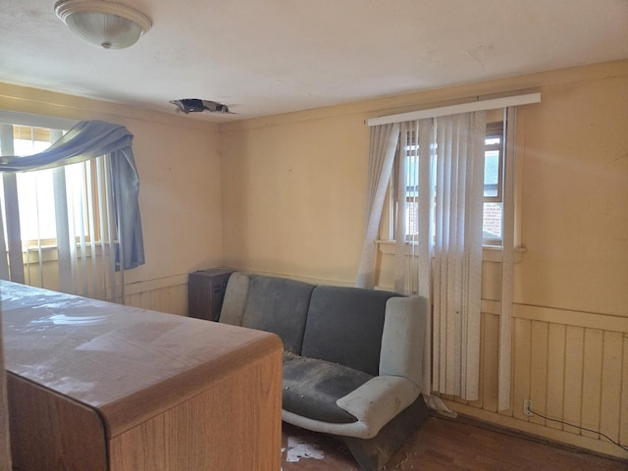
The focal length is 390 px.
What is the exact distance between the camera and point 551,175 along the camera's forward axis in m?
2.43

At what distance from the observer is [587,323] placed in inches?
93.0

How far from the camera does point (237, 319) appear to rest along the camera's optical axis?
3430 millimetres

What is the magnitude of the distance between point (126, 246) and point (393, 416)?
234 centimetres

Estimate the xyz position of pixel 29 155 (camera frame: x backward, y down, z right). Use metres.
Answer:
(-2.54, -0.52, -1.84)

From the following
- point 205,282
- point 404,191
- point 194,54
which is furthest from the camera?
point 205,282

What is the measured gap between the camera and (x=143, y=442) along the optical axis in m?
0.43

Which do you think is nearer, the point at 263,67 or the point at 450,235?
the point at 263,67

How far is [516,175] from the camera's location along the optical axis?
249 centimetres

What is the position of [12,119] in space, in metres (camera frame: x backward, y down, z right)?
(-2.51, -0.74, -1.93)

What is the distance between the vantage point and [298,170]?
11.4 feet

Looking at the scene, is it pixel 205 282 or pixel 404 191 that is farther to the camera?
pixel 205 282

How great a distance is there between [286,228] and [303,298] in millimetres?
749

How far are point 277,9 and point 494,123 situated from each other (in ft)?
5.54

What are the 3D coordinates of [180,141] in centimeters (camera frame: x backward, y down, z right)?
(-362, -86, -124)

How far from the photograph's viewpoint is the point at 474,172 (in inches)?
101

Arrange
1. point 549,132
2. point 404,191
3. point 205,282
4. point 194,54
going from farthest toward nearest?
1. point 205,282
2. point 404,191
3. point 549,132
4. point 194,54

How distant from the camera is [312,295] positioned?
3.14 m

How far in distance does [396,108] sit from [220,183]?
1971 mm

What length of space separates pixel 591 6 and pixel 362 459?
2.42 meters

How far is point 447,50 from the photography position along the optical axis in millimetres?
2031

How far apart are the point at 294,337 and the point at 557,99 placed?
2433mm
